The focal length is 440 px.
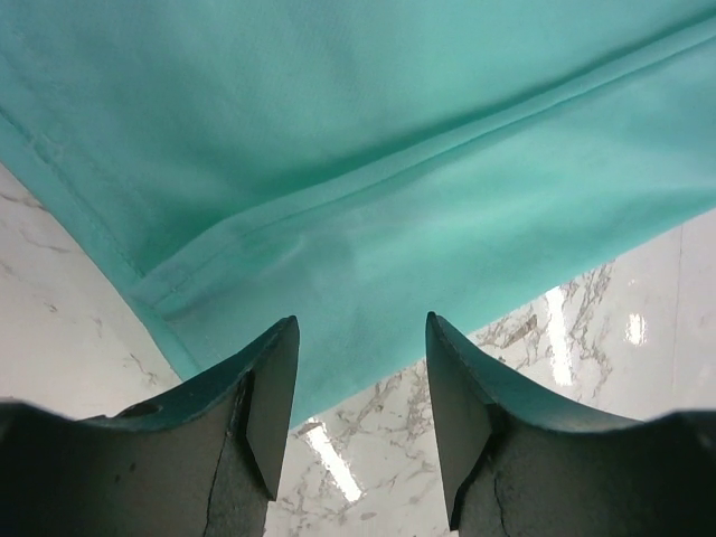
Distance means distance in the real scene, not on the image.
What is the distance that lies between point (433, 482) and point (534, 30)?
0.838 feet

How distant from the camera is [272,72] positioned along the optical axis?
0.490 ft

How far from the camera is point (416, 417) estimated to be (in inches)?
9.73

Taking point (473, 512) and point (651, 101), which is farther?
point (651, 101)

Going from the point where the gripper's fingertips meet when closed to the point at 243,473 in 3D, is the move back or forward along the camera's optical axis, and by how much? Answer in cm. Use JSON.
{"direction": "back", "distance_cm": 6.6}

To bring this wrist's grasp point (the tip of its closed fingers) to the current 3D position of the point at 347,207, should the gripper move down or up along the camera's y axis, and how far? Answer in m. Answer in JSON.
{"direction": "up", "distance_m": 0.044}

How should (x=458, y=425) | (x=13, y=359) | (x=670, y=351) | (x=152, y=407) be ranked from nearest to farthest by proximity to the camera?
(x=152, y=407)
(x=458, y=425)
(x=13, y=359)
(x=670, y=351)

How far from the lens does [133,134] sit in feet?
0.473

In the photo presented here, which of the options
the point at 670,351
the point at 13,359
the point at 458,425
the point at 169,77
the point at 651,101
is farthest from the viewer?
the point at 670,351

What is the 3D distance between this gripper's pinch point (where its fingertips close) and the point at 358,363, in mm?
72

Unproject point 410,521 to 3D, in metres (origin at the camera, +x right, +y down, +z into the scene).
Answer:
(0.030, 0.167, 0.289)

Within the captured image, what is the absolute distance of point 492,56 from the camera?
172 millimetres

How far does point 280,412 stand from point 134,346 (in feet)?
0.304

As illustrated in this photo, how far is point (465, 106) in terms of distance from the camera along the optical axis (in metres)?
0.177

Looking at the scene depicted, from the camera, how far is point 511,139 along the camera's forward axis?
19.0cm

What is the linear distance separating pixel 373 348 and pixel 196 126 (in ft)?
0.412

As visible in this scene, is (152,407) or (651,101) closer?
(152,407)

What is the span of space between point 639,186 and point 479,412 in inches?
7.94

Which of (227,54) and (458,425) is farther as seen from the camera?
(227,54)

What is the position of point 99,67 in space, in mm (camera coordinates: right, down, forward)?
(-82, -62, 134)

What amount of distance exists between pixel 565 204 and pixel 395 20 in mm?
121

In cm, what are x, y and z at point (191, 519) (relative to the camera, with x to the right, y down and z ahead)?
(-2.6, 3.7, 6.5)

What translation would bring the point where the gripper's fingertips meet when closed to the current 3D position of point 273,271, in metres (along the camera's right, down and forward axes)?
(-0.036, -0.018, 0.032)

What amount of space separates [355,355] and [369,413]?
4.1 centimetres

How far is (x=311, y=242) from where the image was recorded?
0.181 metres

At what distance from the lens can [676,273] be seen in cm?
26.7

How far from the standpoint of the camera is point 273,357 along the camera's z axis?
10.8cm
